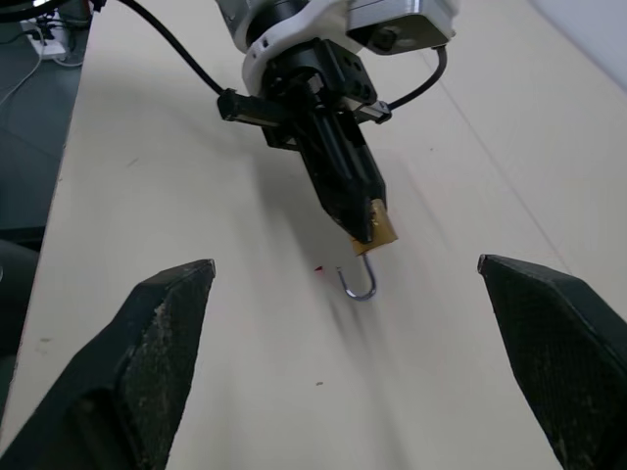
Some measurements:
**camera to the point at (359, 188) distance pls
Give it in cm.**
18

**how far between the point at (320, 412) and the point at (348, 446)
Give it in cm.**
2

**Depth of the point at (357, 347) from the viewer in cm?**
23

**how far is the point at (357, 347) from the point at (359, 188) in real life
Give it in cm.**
10

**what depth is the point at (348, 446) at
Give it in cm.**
20

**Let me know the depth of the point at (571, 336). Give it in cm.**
7

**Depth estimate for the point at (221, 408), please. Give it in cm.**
19

